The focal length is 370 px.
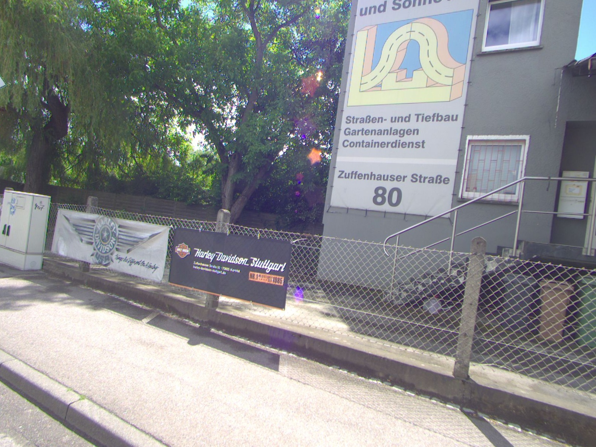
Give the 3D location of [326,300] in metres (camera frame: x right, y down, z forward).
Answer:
(0.55, 1.45, 7.17)

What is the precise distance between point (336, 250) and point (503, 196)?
4.00m

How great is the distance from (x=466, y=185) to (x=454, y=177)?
357 mm

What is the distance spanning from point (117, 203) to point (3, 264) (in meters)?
13.0

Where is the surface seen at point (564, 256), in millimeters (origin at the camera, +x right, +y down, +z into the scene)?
(4341, 513, 6056)

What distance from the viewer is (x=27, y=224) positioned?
657cm

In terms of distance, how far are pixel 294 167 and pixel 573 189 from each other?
9402mm

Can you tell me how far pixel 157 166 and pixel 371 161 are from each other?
15593 millimetres

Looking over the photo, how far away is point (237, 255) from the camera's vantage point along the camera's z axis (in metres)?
4.68

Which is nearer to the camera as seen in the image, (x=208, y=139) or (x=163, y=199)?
(x=208, y=139)

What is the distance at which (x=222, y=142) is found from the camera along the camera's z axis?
16.9m

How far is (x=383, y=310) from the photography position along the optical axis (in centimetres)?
677

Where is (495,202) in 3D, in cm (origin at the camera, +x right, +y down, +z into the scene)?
(426, -43, 799)

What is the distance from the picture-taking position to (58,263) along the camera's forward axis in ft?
22.7

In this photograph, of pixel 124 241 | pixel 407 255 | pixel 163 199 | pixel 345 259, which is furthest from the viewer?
pixel 163 199

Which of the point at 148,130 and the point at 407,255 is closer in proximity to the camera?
the point at 407,255

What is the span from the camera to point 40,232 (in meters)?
6.73

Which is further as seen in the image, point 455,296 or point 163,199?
point 163,199

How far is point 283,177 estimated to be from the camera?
18509 mm

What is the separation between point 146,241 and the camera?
5.54 meters

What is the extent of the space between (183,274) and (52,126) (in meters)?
17.9

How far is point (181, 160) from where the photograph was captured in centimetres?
2326

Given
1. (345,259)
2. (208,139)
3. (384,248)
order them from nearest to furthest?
1. (384,248)
2. (345,259)
3. (208,139)
